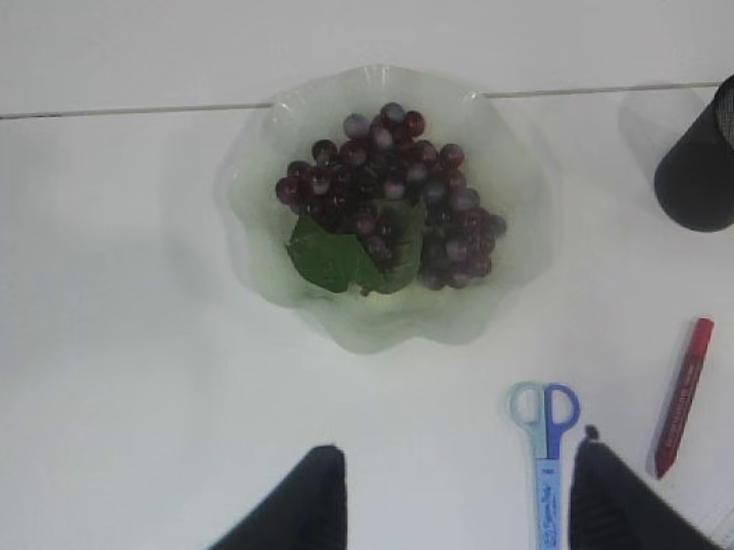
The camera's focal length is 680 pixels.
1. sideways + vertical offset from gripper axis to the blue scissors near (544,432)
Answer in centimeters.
Right 6.6 centimeters, then down 18.6 centimeters
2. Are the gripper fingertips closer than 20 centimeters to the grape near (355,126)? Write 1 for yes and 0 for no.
0
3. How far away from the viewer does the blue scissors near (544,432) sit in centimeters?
49.5 centimeters
